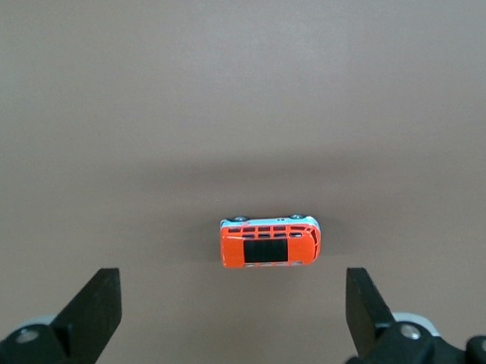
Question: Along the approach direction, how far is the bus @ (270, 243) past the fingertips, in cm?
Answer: 26 cm

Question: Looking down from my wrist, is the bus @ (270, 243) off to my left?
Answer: Nope

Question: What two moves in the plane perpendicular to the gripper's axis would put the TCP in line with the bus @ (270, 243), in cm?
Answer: Right: 2 cm; down: 9 cm

